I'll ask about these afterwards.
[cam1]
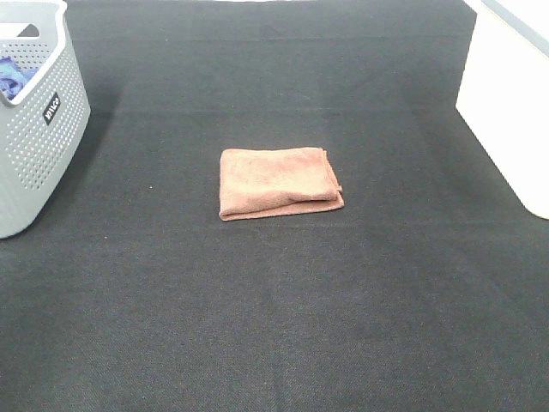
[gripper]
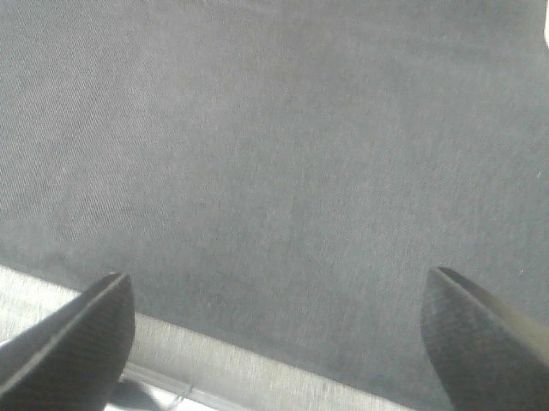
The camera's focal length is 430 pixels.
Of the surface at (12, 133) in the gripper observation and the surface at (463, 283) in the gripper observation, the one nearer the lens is the surface at (463, 283) in the gripper observation.
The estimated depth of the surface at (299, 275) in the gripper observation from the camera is 32.1 cm.
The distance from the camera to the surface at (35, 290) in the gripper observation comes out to 32.4 cm.
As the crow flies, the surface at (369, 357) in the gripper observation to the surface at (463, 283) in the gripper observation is 21.5 cm.
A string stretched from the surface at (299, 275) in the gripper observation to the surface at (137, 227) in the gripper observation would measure 13.3 cm.
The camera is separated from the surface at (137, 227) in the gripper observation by 34.2 cm.
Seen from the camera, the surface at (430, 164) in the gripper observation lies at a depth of 34.4 cm.
